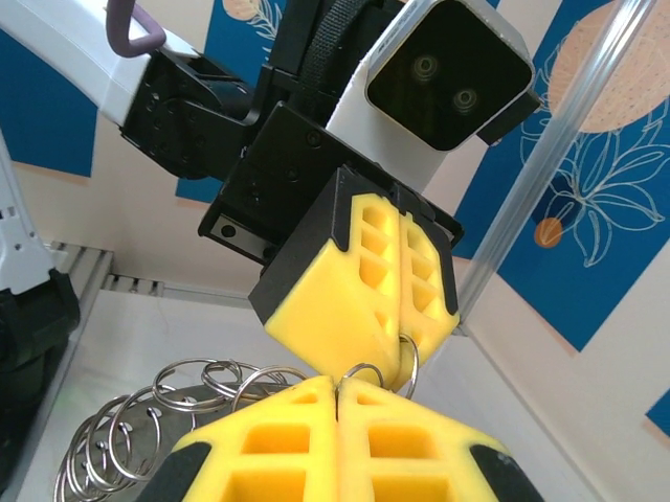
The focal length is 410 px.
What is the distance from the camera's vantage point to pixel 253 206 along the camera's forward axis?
0.158 m

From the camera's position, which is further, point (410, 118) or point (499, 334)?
point (499, 334)

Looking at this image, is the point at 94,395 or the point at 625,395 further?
the point at 625,395

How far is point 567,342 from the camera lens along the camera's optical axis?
709 mm

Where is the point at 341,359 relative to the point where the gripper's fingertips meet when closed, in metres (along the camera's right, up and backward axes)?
(0.001, 0.006, -0.011)

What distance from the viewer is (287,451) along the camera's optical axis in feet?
0.239

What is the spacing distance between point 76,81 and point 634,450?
2.574ft

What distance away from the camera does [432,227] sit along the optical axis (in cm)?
14.9

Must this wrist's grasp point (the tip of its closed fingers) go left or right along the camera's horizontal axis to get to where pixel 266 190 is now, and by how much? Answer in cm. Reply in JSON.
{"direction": "left", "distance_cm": 2.6}

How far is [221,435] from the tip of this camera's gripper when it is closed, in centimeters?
3.4

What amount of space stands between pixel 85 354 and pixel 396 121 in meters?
0.511

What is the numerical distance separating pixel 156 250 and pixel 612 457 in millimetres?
797

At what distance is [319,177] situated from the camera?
0.502 feet

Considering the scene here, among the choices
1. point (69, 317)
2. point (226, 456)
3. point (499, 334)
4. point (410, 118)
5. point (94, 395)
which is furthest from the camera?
point (499, 334)

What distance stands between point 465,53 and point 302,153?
0.202 ft

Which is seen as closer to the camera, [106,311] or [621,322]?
[106,311]

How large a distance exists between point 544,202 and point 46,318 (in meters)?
0.819

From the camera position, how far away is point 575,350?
69.4 centimetres

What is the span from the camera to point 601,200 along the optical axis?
69.7cm

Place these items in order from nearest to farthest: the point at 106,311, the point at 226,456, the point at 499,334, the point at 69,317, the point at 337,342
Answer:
1. the point at 226,456
2. the point at 337,342
3. the point at 69,317
4. the point at 106,311
5. the point at 499,334

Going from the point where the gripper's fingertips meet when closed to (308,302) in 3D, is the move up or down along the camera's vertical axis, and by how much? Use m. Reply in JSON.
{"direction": "up", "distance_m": 0.020}

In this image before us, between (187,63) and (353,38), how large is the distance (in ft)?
0.347

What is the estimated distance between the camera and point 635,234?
63.6cm

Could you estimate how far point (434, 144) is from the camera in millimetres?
148

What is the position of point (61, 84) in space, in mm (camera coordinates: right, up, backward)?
(-369, 227, -553)

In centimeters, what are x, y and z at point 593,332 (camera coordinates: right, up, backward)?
(42.8, -13.4, -67.2)

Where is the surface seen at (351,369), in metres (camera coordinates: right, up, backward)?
(0.005, -0.030, -0.102)
